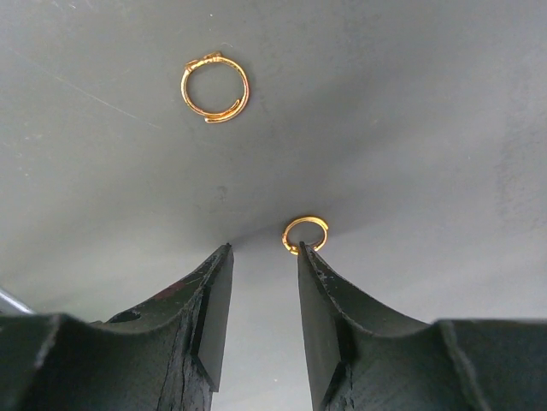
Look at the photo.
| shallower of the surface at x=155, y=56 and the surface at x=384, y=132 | The surface at x=155, y=56 |
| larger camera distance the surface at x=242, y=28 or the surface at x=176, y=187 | The surface at x=176, y=187 |
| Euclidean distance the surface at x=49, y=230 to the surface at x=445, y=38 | 0.165 meters |
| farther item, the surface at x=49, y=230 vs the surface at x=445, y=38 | The surface at x=49, y=230 |
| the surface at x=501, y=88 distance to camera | 0.121 meters |
